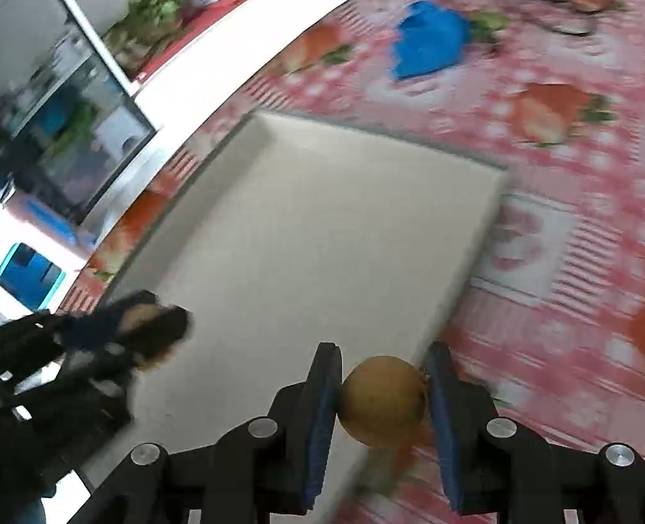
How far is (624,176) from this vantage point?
0.635 ft

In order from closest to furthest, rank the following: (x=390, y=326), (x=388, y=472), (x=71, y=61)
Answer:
(x=388, y=472) → (x=390, y=326) → (x=71, y=61)

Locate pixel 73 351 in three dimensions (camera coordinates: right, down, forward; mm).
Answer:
(-127, 45, 165)

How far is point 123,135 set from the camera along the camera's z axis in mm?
1367

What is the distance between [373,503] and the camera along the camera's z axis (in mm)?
161

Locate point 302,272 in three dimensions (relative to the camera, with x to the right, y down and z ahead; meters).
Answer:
(-0.012, 0.007, 0.239)

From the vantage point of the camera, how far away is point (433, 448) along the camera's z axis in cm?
16.5

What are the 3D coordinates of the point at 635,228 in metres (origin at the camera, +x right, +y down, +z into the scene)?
(0.183, -0.019, 0.176)

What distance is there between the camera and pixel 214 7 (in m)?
1.448

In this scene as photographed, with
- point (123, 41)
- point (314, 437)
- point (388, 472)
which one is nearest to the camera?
point (314, 437)

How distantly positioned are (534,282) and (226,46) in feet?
5.499

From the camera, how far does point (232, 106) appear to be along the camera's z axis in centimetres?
32.2

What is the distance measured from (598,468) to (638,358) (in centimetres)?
13.4

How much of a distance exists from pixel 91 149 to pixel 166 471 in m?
1.591

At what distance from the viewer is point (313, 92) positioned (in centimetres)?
34.2

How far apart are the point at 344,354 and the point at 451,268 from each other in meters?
0.075

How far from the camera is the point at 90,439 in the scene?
0.110 meters

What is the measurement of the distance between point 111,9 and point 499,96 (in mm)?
1704

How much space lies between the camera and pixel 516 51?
28.8cm

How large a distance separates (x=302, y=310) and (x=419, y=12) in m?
0.325

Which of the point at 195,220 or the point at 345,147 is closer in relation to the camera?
the point at 345,147

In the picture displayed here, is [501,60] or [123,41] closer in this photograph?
[501,60]

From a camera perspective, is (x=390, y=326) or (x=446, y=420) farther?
(x=390, y=326)
